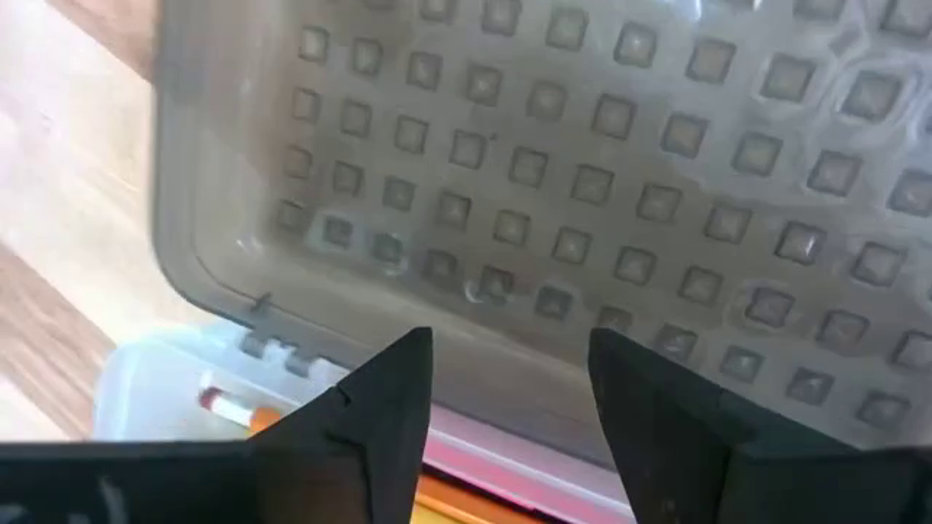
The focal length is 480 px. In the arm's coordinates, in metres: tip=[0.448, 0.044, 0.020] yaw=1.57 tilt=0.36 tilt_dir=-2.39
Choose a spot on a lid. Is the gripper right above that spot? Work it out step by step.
Lid: at (524, 277)
Spot straight below the gripper: (527, 318)
Gap right in the image ≈ -0.001 m
Gap up in the image ≈ 0.012 m
Image right, in the arm's axes = (cos(yaw), sin(yaw)) = (cos(1.57), sin(1.57)) = (0.001, 1.000)
Image up, in the arm's axes = (-sin(yaw), cos(yaw)) = (-1.000, 0.001)
Move = gap right × image right + gap up × image up = -0.001 × (0.001, 1.000) + 0.012 × (-1.000, 0.001) = (-0.012, -0.001) m
Goal = tip + move = (0.448, 0.044) + (-0.012, -0.001) = (0.436, 0.043) m
Distance to move = √((-0.012)² + (-0.001)²) = 0.012 m
Lined up (within 0.02 m)? 0.012 < 0.02, so yes
